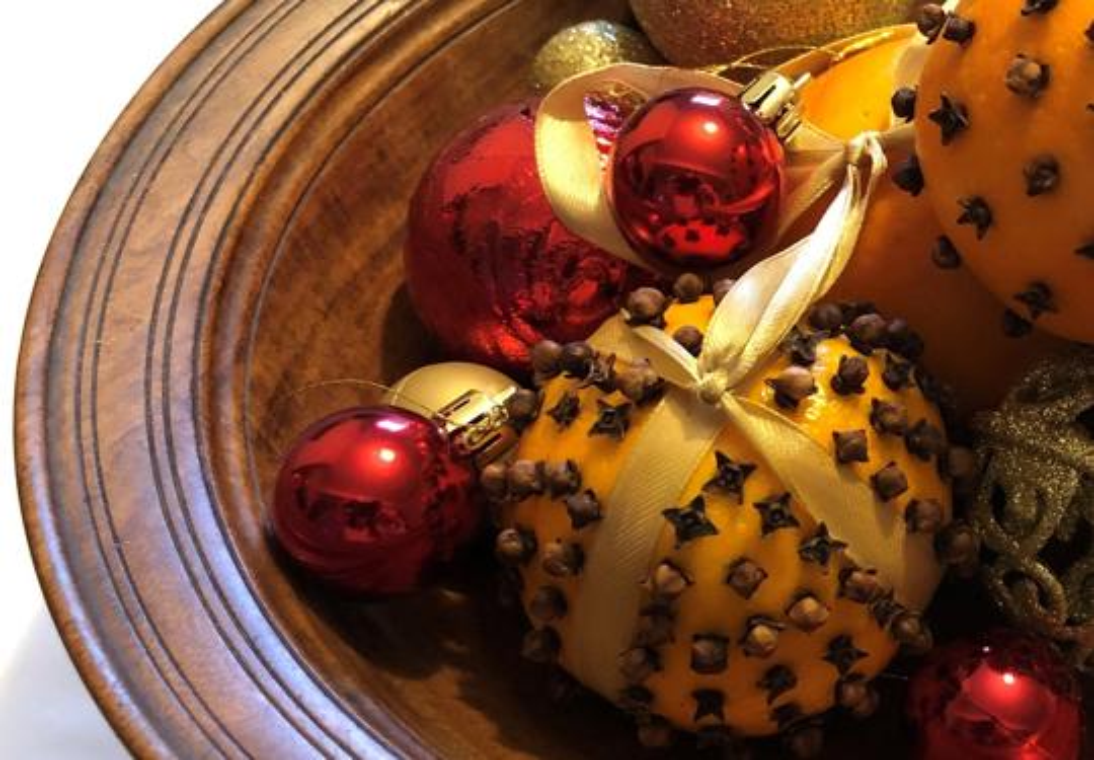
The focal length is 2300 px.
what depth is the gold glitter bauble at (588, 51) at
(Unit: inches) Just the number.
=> 17.0
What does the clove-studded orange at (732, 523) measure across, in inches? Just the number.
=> 2.7
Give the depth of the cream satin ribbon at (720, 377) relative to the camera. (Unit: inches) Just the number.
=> 13.7
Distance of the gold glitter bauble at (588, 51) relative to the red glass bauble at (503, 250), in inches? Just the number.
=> 2.4
